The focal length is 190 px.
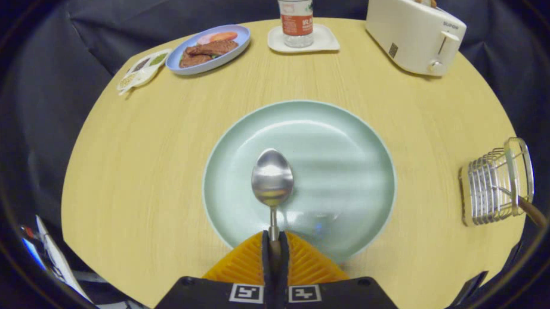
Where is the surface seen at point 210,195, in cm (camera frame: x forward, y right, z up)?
(19.4, -6.9, -5.1)

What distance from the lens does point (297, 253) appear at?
4.28 inches

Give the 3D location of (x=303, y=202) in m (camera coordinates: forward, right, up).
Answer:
(0.196, 0.030, -0.058)

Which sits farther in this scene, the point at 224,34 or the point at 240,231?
the point at 224,34

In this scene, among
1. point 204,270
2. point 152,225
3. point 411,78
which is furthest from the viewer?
point 411,78

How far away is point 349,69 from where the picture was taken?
291 mm

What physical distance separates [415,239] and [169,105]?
444 millimetres

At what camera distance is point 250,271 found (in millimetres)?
85

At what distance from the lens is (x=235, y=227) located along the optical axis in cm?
18.6

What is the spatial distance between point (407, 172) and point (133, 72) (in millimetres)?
662

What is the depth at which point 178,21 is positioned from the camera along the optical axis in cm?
45.0

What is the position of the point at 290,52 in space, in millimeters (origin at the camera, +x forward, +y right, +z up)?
(323, 28, 226)

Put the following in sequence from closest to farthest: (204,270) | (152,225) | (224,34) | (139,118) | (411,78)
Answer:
(204,270) → (152,225) → (411,78) → (139,118) → (224,34)

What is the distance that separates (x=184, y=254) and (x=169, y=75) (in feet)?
1.34

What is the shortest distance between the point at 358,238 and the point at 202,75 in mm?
397

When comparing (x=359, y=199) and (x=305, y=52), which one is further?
(x=305, y=52)

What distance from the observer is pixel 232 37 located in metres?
0.36

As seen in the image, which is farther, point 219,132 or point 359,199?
point 219,132

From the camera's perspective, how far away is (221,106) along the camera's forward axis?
28.4cm

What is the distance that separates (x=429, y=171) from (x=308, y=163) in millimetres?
166

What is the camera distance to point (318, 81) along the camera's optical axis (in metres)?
0.28

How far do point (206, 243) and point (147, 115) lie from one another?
0.29 meters

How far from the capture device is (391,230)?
16.7 cm
